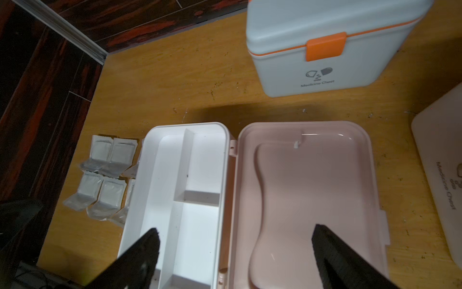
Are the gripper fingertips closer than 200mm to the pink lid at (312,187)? yes
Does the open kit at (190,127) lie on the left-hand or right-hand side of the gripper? left
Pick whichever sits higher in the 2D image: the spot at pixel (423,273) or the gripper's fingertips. the gripper's fingertips
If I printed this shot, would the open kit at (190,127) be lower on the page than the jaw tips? no
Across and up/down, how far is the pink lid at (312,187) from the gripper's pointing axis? 99mm right, 51mm down
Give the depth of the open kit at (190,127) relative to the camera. roughly 250mm
